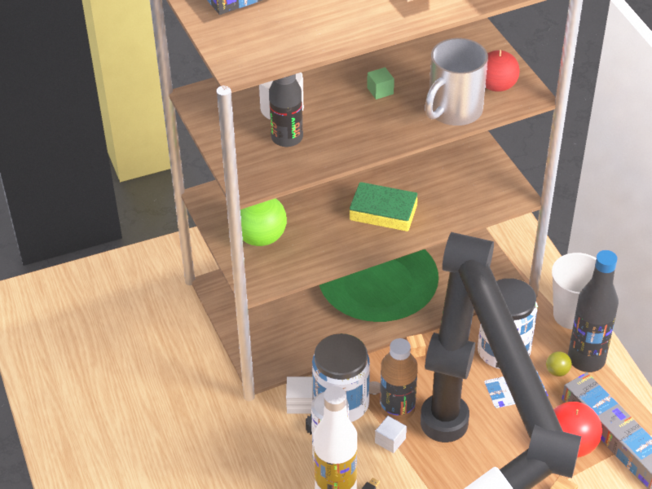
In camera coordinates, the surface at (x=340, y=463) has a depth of 192 centimeters.
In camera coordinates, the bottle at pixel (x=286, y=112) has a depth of 188 centimeters.
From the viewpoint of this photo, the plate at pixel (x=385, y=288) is 228 centimeters away.
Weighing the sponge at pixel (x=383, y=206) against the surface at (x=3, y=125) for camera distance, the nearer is the sponge at pixel (x=383, y=206).
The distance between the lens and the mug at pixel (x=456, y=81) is 189 centimeters.
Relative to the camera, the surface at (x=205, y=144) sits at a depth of 193 centimeters.
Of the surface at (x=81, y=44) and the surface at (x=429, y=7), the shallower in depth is the surface at (x=429, y=7).
